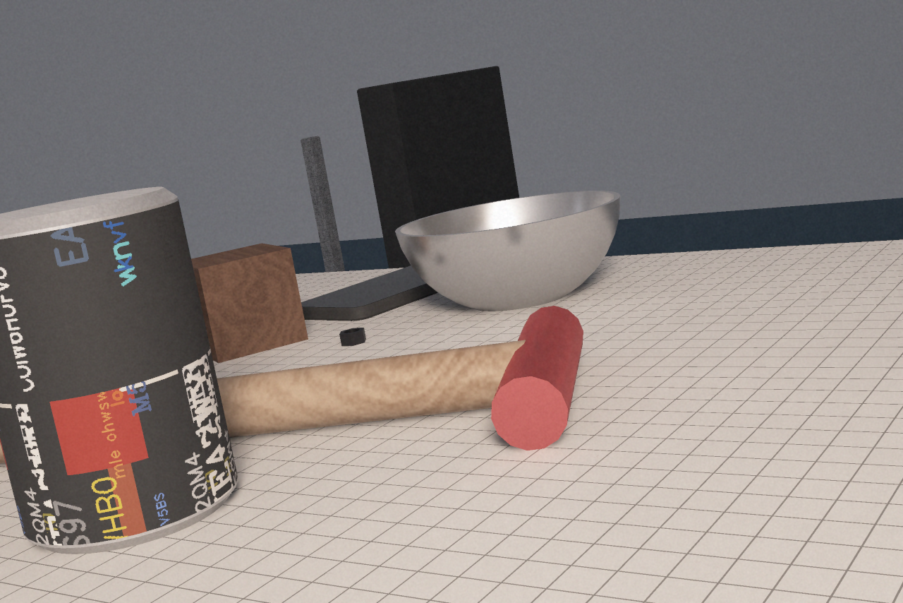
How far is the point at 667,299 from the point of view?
0.591 meters

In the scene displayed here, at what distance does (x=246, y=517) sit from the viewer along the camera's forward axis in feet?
1.233

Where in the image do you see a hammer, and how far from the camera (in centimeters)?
(424,387), 44.1 centimeters

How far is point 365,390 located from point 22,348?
13.8 cm

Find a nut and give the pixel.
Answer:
(353,337)

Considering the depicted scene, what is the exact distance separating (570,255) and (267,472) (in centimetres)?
23.9

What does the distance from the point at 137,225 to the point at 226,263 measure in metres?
0.261

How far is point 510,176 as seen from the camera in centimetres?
328.4

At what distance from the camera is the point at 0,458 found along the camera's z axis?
48.2cm

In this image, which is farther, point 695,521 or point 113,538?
point 113,538

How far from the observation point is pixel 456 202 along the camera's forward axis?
10.015 ft

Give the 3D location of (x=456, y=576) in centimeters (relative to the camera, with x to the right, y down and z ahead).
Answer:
(0.1, 7.4, 30.5)

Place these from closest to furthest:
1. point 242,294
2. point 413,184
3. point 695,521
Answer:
1. point 695,521
2. point 242,294
3. point 413,184

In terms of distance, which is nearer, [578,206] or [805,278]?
[805,278]

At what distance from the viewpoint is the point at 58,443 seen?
0.356 metres

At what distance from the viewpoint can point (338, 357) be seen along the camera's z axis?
0.586 meters

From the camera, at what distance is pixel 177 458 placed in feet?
1.209

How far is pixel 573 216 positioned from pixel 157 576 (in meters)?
0.320

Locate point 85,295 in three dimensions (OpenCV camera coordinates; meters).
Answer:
(-0.113, -0.002, 0.349)
